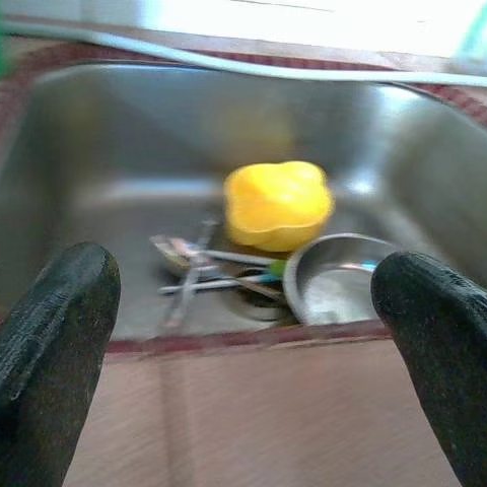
Q1. the yellow dish how wide
Report lengths in millimetres.
A1. 109

Q2. What distance separates the bowl from the yellow dish in millimetres?
A2. 101

Q3. Guess how far the bowl is from the lens. Report lengths in millimetres.
A3. 381

